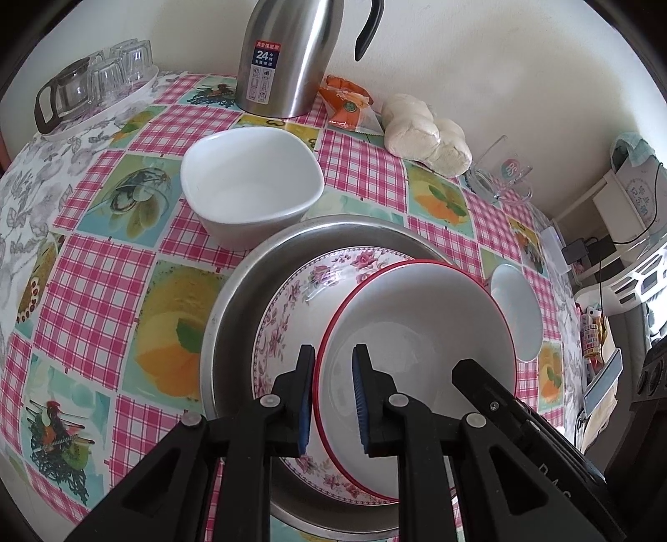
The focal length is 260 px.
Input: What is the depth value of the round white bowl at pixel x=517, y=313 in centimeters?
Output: 25.7
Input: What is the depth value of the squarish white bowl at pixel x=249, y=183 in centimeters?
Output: 23.5
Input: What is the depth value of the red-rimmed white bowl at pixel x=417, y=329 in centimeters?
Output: 15.5
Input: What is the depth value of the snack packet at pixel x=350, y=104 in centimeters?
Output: 29.8
